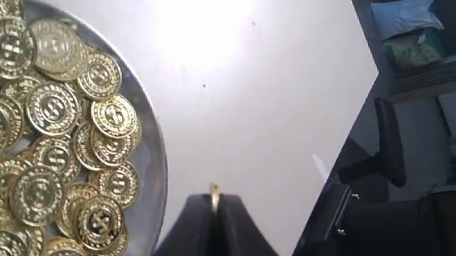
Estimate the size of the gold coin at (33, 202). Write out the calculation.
Actual span ~ 3.2 cm
Edges: (28, 225), (43, 166)
Span in the image = sqrt((43 - 28)**2 + (225 - 166)**2) = 61 px
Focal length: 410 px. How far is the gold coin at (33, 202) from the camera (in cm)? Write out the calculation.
Distance from the camera = focal length * actual span / span in the image = 410 * 3.2 / 61 = 21.5 cm
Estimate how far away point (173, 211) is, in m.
0.31
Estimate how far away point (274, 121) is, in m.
0.45
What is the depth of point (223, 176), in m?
0.36
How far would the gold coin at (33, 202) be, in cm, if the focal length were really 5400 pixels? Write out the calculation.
Distance from the camera = focal length * actual span / span in the image = 5400 * 3.2 / 61 = 283.3 cm
